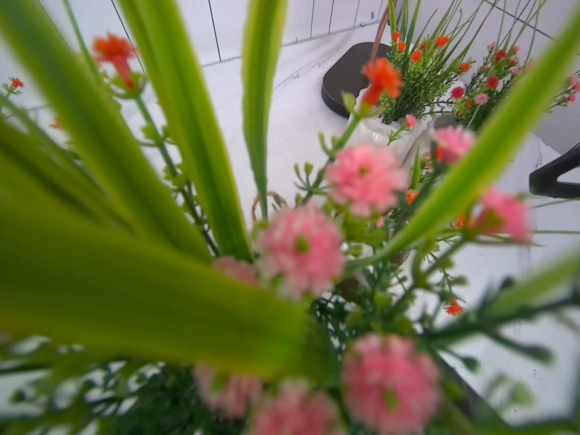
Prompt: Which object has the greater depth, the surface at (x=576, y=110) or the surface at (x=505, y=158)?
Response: The surface at (x=576, y=110).

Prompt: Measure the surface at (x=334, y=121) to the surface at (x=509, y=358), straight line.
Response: ~34.7 cm.

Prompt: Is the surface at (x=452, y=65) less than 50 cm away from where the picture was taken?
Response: Yes.

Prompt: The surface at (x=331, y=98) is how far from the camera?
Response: ~38.0 cm.

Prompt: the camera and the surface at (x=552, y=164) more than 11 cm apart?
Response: Yes.

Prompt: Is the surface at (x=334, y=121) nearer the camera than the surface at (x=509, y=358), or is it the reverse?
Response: The surface at (x=509, y=358).

